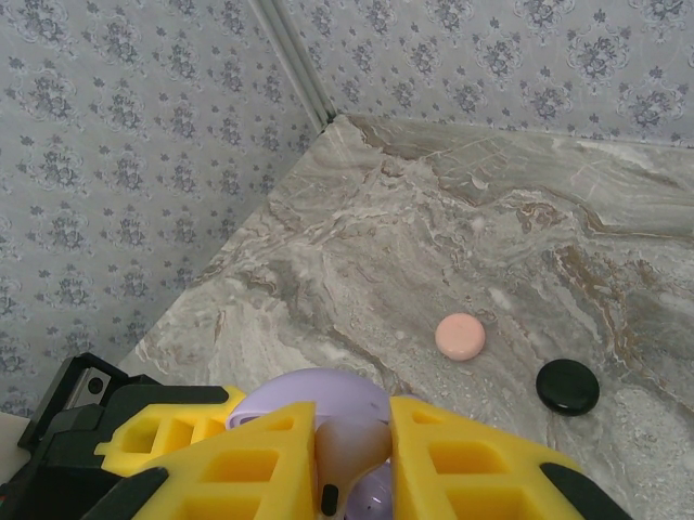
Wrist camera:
Question: Sharing only one half of the picture, right or left, which half would mostly show the black round case at (567, 387)? Return JSON.
Answer: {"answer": "right"}

Question: Dragging the black round case at (567, 387) to the left in the image: toward the centre or away from the centre? Return JSON.
Answer: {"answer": "toward the centre"}

